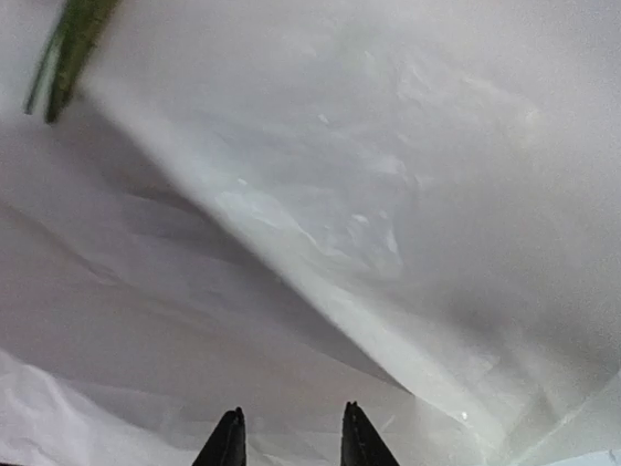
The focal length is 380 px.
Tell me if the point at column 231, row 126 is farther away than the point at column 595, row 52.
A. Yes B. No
A
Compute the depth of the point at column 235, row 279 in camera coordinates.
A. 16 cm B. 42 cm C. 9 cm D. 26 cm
A
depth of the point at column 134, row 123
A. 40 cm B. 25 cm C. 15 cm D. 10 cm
C
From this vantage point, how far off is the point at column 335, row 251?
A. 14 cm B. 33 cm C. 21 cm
A
